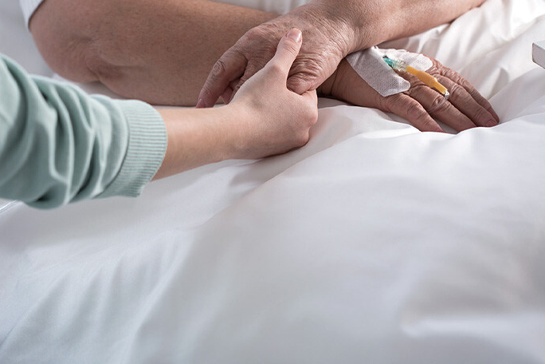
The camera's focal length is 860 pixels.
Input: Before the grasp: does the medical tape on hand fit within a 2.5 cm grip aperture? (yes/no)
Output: No.
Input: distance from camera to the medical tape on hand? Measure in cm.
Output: 97.3 cm.
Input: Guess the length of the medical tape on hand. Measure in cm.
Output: 9.0 cm.
